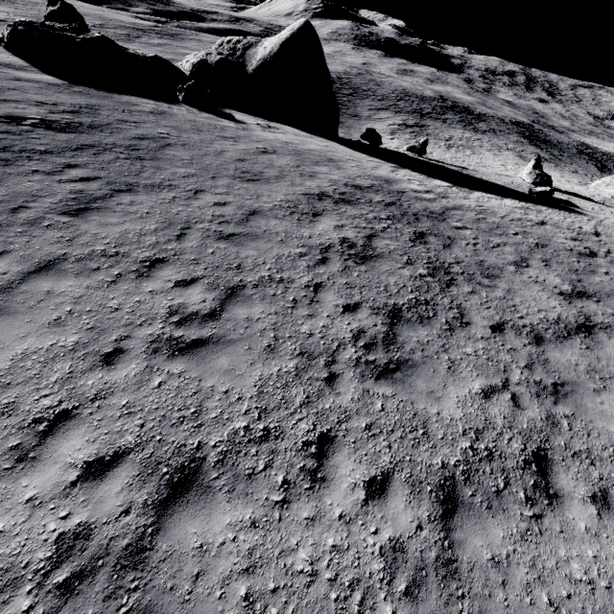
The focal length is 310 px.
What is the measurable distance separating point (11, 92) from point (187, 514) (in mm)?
18703

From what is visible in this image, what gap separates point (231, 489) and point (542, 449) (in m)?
5.82

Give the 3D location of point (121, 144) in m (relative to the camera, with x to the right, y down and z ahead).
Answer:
(-7.22, -6.32, 11.94)

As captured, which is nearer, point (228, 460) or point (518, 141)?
point (228, 460)

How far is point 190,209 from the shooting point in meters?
9.66

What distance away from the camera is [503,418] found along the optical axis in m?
6.27

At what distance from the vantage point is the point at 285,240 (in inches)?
373

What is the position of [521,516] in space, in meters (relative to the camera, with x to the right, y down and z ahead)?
(3.45, 3.37, 4.94)

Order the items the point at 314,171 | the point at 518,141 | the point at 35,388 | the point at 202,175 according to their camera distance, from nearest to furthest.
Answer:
the point at 35,388
the point at 202,175
the point at 314,171
the point at 518,141

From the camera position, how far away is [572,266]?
12.1m

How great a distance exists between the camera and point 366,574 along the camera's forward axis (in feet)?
13.3

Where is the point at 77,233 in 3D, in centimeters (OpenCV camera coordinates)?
(-586, -187, 784)

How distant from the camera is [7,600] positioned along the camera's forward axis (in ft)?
10.9

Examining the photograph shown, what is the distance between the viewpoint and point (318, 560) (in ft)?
13.3

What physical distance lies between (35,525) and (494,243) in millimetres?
14859

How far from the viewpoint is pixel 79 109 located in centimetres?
1350

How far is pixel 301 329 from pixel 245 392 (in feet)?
6.63

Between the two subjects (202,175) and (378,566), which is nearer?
(378,566)

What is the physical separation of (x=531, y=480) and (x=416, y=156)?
82.8 ft

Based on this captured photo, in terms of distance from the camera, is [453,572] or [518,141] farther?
[518,141]

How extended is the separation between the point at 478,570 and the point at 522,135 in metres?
83.4

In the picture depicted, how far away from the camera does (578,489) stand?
546 centimetres

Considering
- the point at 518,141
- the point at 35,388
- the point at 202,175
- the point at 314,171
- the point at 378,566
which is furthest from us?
the point at 518,141
